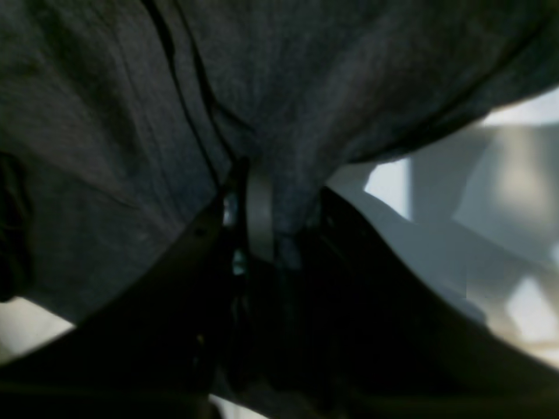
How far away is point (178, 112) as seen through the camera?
0.375ft

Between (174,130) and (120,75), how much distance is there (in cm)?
2.9

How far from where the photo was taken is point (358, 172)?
9.8 centimetres

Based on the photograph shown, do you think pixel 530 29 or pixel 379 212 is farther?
pixel 379 212

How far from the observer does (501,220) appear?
90mm

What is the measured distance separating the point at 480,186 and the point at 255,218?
0.07 metres

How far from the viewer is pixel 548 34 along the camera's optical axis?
69 millimetres

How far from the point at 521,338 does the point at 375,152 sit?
74mm

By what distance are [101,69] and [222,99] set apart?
0.171ft

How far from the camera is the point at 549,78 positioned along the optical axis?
0.07 meters

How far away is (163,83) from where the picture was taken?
0.370ft

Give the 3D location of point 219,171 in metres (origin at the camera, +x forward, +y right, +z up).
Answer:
(0.116, -0.022, 0.014)

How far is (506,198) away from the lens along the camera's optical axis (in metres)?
0.09

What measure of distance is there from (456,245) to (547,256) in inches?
0.90

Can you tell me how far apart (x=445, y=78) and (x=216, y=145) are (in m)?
0.07

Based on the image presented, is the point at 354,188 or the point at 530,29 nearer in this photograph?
the point at 530,29

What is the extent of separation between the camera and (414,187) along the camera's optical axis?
0.10 meters

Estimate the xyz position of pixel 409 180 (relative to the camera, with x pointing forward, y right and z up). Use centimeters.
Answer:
(9.4, 3.8, 0.9)

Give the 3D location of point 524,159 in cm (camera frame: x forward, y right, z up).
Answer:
(8.4, 6.5, 1.3)

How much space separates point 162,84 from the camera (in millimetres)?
113

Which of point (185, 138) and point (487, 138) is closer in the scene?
point (487, 138)
